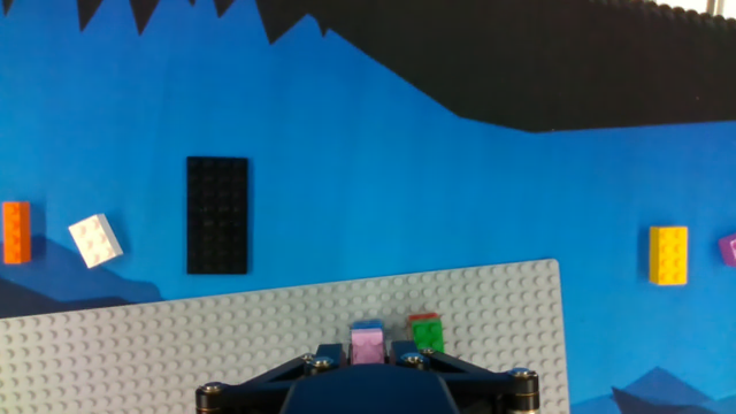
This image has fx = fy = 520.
How far from the camera would you say the green block is (metres)? Answer not visible if you can't see it.

0.286 metres

Point to a yellow block, then give the depth in metres. Answer not visible if you can't see it.

[668, 253], 0.292 metres

Give me the range from the camera to the spot at [359, 254]. (Unit: metres)

0.294 metres

Judging from the image, how far is the spot at [130, 328] from the flat black plate at pixel [216, 215] (metres)? Answer not visible if you can't see it.

0.079 metres

Compute the depth of the white block at pixel [94, 239] in camera coordinates. (Unit: metres)
Answer not visible if you can't see it.

0.282 metres

